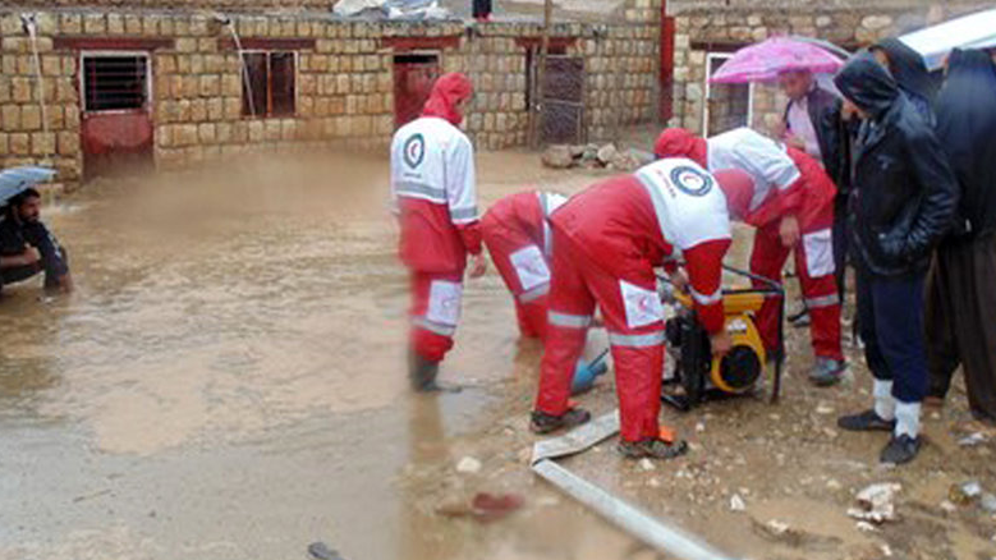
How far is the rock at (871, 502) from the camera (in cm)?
444.9
